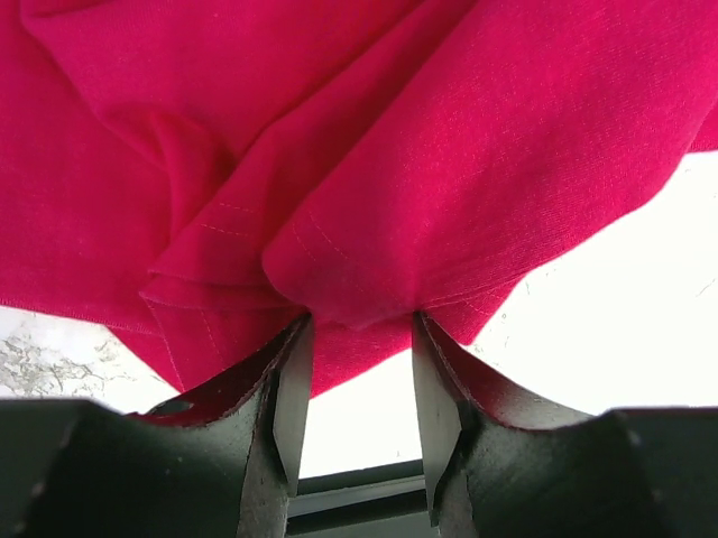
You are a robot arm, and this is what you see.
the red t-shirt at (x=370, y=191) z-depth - 11 centimeters.
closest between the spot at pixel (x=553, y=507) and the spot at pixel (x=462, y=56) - The spot at pixel (x=553, y=507).
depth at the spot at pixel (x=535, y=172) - 11 centimeters.
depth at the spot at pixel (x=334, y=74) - 11 centimeters.
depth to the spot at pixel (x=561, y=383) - 20 centimeters.
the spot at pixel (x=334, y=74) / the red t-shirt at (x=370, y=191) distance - 3 centimeters.
